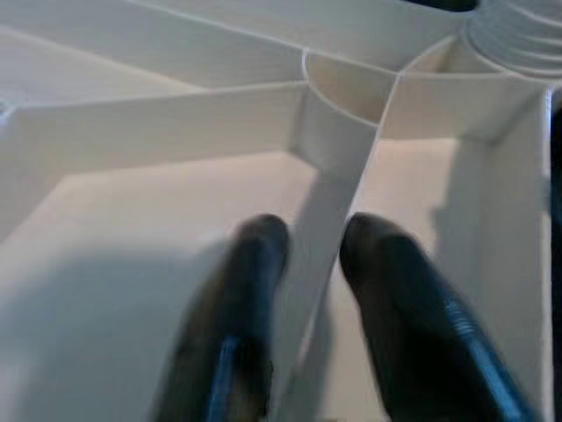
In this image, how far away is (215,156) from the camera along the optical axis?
6.75 inches

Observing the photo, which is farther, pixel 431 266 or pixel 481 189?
pixel 481 189

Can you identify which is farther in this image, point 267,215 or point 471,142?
point 471,142

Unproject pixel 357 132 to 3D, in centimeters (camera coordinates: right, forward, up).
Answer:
(3.1, 15.1, 3.2)

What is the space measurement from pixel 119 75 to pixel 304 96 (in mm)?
122

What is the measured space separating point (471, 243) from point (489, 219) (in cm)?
1.4

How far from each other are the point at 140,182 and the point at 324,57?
102 millimetres

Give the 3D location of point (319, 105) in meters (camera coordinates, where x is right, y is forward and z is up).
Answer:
(0.015, 0.152, 0.044)

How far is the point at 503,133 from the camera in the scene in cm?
17.0

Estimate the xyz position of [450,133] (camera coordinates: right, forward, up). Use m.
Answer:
(0.081, 0.175, 0.037)

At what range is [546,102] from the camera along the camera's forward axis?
0.150 metres

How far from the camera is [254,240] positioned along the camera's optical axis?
78 mm

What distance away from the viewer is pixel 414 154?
169mm

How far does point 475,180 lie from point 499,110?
34 mm

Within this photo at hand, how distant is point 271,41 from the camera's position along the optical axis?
0.179 meters

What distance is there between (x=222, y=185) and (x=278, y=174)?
0.026 metres

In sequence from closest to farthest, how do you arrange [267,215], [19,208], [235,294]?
[235,294], [267,215], [19,208]

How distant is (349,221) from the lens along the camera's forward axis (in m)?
0.104

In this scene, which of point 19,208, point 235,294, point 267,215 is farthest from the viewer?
point 19,208

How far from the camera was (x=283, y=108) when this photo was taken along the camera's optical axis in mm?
158

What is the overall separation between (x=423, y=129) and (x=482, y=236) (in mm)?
59

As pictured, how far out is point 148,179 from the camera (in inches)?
6.36
